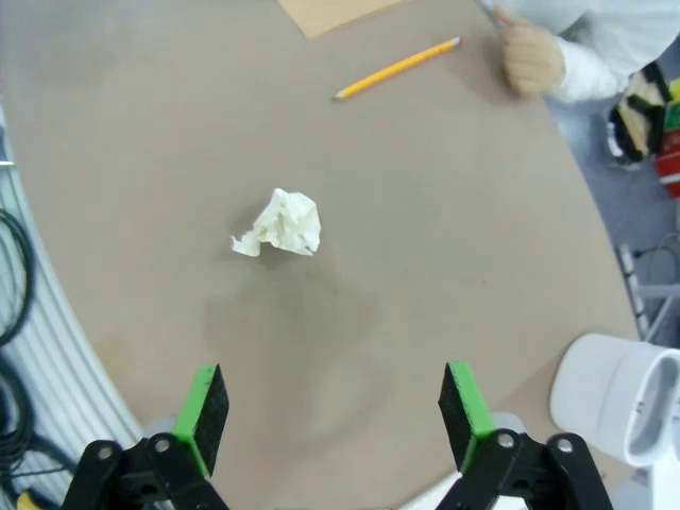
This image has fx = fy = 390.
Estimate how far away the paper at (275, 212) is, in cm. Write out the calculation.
Physical size: about 5.2 cm
Endpoints: (275, 189), (276, 247)
Size in the image = sqrt((276 - 275)^2 + (247 - 189)^2) = 58 px
Depth = focal length * physical size / size in the image = 390 * 5.2 / 58 = 35.0 cm
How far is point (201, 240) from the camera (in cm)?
35.1
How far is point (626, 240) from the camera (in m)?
1.482
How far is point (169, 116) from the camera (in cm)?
34.5
